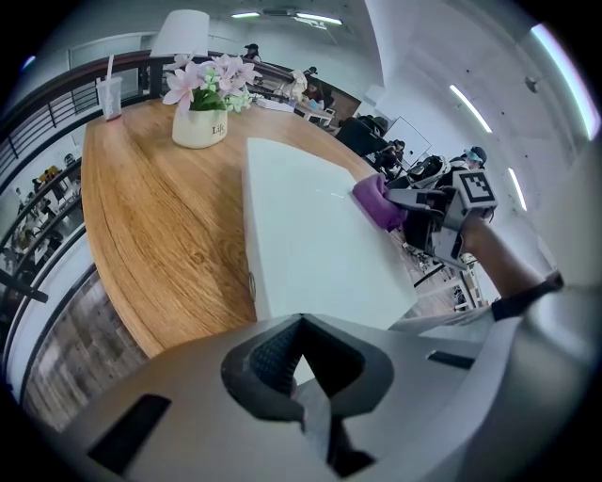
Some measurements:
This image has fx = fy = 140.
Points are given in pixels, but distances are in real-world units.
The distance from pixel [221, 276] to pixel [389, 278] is 22.2cm.
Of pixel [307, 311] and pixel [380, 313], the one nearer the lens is pixel [307, 311].
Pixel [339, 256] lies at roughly 15.7cm from the camera.
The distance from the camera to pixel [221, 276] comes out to 15.0cm.
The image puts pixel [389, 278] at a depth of 18.1cm.
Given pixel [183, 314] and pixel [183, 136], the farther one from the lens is pixel [183, 136].
